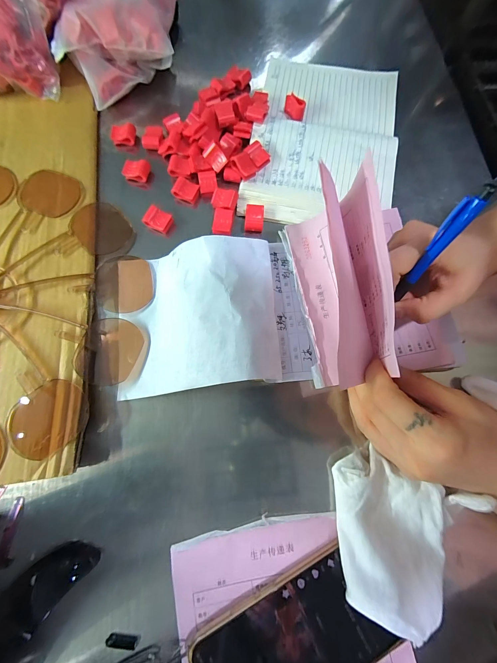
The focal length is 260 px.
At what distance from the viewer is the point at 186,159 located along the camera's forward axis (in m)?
0.31

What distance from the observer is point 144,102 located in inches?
13.81

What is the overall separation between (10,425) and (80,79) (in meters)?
0.41

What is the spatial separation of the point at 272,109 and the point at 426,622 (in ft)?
1.68

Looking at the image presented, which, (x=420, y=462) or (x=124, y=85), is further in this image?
(x=124, y=85)

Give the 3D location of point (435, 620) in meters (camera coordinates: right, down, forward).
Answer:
(0.133, 0.205, 0.188)

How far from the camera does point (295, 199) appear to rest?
0.30 metres

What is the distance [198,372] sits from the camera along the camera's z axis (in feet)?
0.73

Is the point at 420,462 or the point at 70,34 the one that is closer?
the point at 420,462

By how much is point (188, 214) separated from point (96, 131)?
5.85 inches

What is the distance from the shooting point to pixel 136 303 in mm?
273

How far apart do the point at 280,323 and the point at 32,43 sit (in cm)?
40.6

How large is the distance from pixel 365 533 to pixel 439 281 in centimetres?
21.2

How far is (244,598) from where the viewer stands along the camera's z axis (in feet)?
0.68

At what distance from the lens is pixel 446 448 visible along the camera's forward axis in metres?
0.17

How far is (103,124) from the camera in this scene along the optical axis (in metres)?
0.33

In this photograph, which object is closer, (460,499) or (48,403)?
(460,499)

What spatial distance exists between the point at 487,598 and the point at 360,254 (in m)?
0.33

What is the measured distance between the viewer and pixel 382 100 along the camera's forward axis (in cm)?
34.2

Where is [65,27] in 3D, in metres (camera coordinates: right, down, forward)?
(-0.199, -0.330, 0.288)

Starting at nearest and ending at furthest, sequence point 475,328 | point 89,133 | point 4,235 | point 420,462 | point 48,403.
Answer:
point 420,462, point 48,403, point 4,235, point 89,133, point 475,328

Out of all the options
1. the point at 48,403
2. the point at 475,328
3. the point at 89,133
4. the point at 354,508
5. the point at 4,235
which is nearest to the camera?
the point at 354,508

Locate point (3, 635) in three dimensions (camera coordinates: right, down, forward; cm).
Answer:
(-19.3, 24.0, 20.9)
